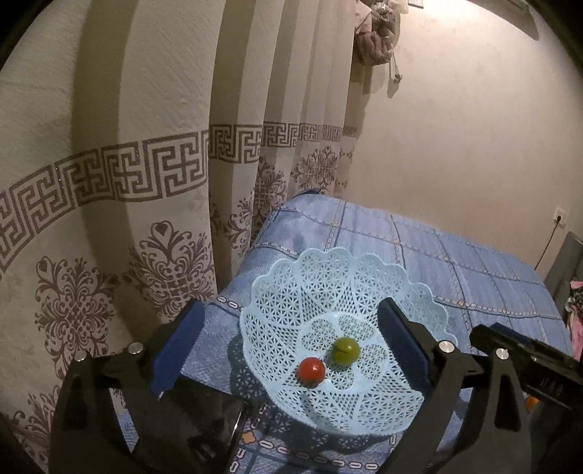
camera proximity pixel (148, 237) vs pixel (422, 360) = pixel (422, 360)
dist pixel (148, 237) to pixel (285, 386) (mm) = 175
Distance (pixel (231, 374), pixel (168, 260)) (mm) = 124
